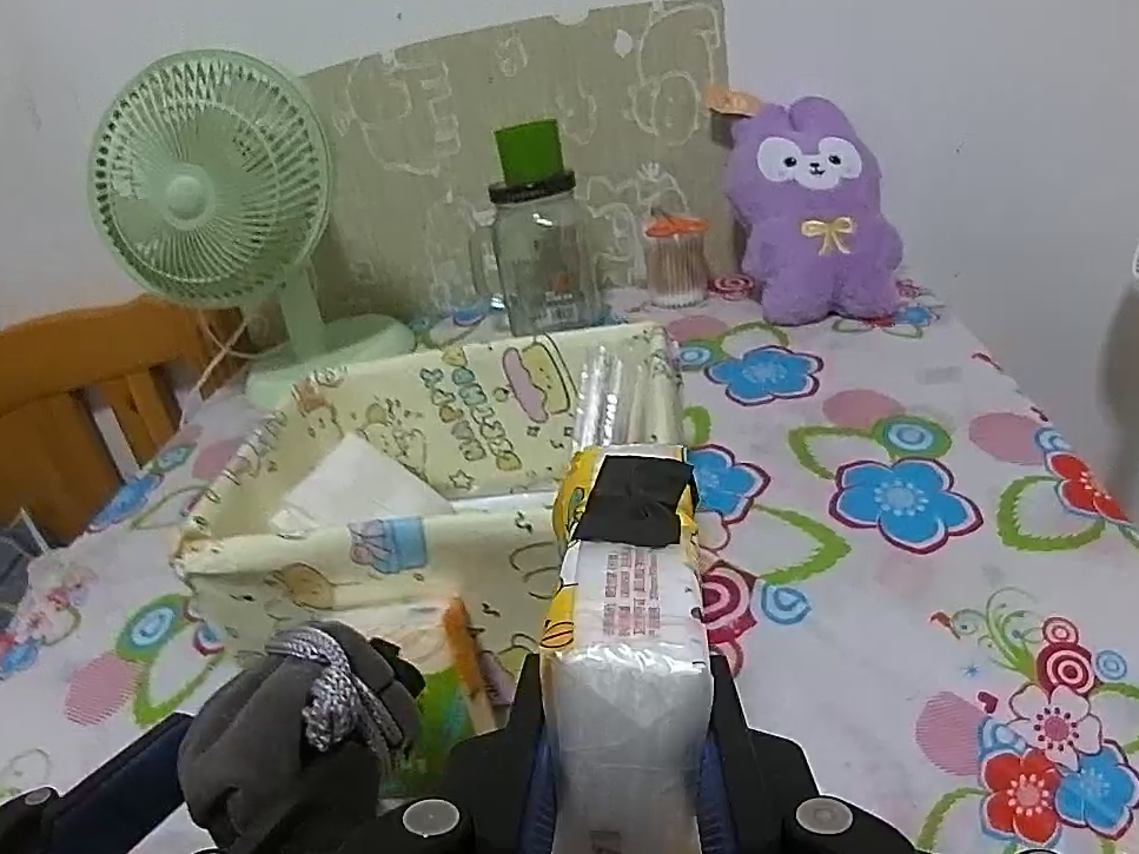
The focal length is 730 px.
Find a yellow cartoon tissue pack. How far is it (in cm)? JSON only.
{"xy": [624, 636], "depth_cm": 9.3}
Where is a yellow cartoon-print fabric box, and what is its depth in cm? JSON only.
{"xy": [481, 418], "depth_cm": 37.3}
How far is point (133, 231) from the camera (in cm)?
46.0
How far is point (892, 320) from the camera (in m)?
0.56
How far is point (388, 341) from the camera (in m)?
0.65
